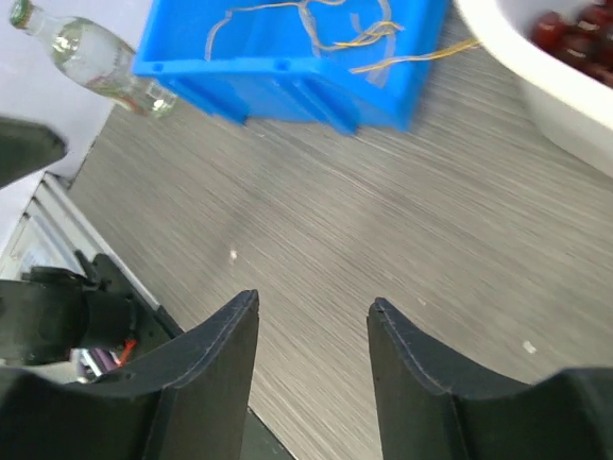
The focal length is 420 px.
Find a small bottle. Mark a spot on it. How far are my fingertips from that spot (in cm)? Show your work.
Where the fingertips would meet: at (311, 305), depth ≈ 14.9 cm
Small bottle: at (85, 50), depth ≈ 40.8 cm
Forward = object depth - fingertip depth = 40.8 - 14.9 = 25.9 cm
Right of the fingertips ≈ -22.9 cm
Down from the fingertips ≈ -22.0 cm
Total distance = sqrt(forward^2 + right^2 + down^2) = sqrt(25.9^2 + (-22.9)^2 + (-22.0)^2) = 41.0 cm
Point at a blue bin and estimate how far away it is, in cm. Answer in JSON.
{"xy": [261, 71], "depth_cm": 29.0}
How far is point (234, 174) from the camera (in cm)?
43.8
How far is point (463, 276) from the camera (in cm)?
30.9
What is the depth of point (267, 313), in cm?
38.9
